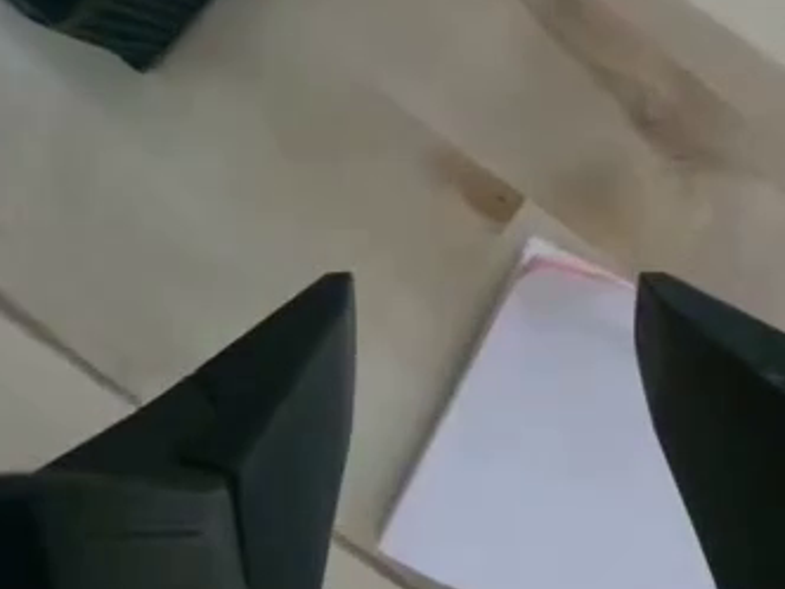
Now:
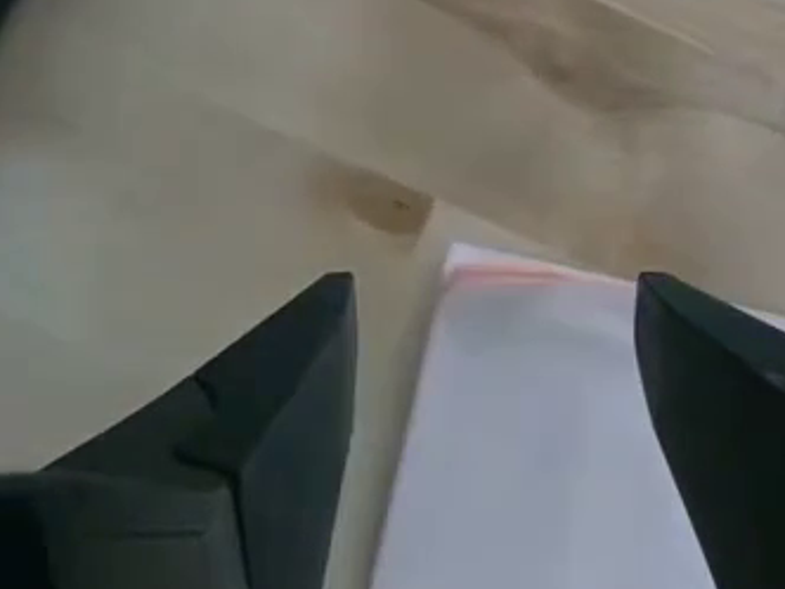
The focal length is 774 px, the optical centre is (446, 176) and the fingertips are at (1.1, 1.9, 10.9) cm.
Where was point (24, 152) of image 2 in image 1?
[218, 88]
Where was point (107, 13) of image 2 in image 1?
out of view
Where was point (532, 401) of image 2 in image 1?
[568, 376]
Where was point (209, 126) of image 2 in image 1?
[363, 102]
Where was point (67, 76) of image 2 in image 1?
[265, 36]
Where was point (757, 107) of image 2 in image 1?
out of view
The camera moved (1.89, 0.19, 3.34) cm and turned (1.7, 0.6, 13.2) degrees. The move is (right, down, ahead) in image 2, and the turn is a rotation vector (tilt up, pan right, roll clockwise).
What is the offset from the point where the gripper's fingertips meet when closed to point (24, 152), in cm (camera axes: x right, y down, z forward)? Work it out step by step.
In image 1: (218, 88)
Lens distortion: small
Corrected for the turn = (218, 88) rotated by (-1.7, -0.6, -13.2) degrees = (198, 166)
Disparity in x = 198 - 24 = 174 px
Pixels from centre = 198 - 446 = -248 px
Depth = (focal length * move right - pixels from centre * move ahead) / disparity = (774 * 1.89 - (-248) * 3.34) / 174 = (1462.86 - (-828.32)) / 174 = 2291.18 / 174 = 13.2 cm
Right of the camera = (x - centre x) * depth / focal length = (24 - 446) * 13.2 / 774 = -7.2 cm
Down from the camera = (y - centre y) * depth / focal length = (152 - 176) * 13.2 / 774 = -0.4 cm
Offset = (right, down, depth) - fingertips = (-7.2, -0.4, 13.2) - (1.1, 1.9, 10.9) = (-8.3, -2.3, 2.3) cm
Between the fingers? no
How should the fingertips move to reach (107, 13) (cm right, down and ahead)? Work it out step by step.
In image 1: out of view, so can't triangulate
Depth by eye ~ 13.2 cm
Right of the camera = (x - centre x) * depth / focal length = (107 - 446) * 13.2 / 774 = -5.8 cm
Down from the camera = (y - centre y) * depth / focal length = (13 - 176) * 13.2 / 774 = -2.8 cm
Offset = (right, down, depth) - fingertips = (-5.8, -2.8, 13.2) - (1.1, 1.9, 10.9) = (-6.9, -4.7, 2.3) cm
Between the fingers? no
